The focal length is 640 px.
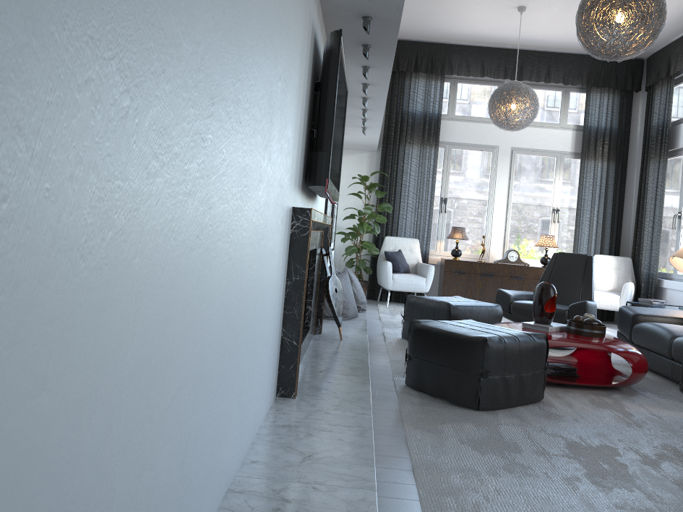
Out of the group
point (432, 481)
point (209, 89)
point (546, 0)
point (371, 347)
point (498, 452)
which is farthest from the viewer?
point (546, 0)

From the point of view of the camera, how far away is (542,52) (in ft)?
25.8

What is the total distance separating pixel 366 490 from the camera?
1744mm

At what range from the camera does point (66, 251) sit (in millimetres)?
628

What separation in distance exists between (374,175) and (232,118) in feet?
22.7

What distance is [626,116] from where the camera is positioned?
7944mm

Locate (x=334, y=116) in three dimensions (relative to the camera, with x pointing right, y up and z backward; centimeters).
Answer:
(-3, 62, -280)

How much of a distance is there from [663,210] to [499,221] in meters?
1.86

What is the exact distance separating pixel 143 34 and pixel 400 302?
24.2ft

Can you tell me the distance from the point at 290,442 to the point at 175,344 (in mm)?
1126

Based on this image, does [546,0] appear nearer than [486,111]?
Yes

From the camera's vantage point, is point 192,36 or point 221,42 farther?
point 221,42

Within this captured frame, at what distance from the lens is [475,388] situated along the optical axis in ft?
10.6

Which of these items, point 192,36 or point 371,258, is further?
point 371,258

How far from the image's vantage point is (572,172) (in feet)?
26.5

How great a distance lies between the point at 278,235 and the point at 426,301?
292 centimetres

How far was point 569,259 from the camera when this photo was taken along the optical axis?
5937mm

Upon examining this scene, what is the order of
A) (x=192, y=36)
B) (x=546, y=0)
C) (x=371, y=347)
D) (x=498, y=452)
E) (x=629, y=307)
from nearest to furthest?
(x=192, y=36), (x=498, y=452), (x=371, y=347), (x=629, y=307), (x=546, y=0)

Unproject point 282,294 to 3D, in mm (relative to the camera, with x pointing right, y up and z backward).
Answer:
(-229, -150, -2512)

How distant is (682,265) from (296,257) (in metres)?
4.49

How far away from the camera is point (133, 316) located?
0.84 metres

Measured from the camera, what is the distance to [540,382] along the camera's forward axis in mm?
3485

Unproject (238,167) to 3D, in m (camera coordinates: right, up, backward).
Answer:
(-0.23, 0.20, -1.42)
